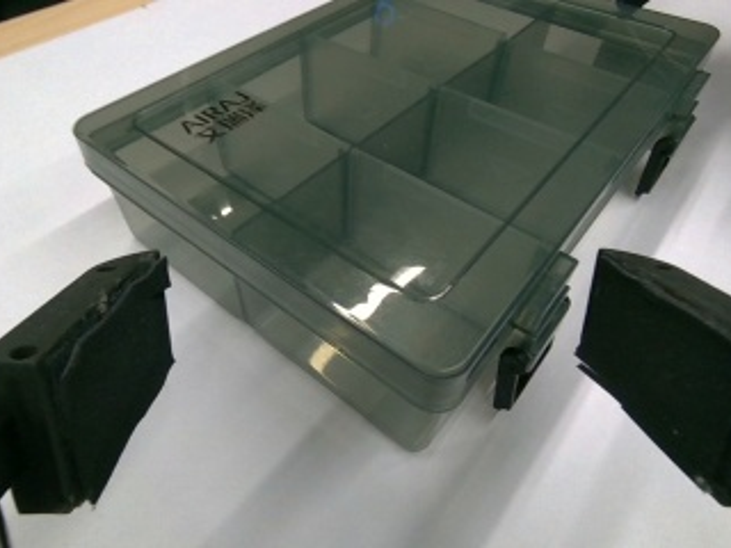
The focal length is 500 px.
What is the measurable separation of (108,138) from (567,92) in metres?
0.166

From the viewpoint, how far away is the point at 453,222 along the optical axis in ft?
0.425

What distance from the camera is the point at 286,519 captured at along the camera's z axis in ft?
0.392

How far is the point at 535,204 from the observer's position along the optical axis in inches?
5.08

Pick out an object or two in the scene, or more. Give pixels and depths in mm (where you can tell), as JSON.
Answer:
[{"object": "dark latch", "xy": [517, 368], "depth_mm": 123}, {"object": "box", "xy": [398, 160]}]

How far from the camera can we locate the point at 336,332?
0.108 meters

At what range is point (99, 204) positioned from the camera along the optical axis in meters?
0.189

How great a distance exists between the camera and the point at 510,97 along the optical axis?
211 mm

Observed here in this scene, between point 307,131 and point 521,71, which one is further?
point 521,71

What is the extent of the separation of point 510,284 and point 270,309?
62 millimetres

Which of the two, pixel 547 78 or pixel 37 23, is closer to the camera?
pixel 547 78

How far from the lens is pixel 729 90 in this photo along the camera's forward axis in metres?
0.265

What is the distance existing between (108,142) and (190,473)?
0.098m

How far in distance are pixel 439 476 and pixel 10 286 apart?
0.150m

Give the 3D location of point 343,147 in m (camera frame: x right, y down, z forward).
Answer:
(-0.007, -0.038, 0.149)

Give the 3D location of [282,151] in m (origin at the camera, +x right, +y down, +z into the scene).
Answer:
(-0.025, -0.036, 0.145)

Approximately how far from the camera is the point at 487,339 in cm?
10.4
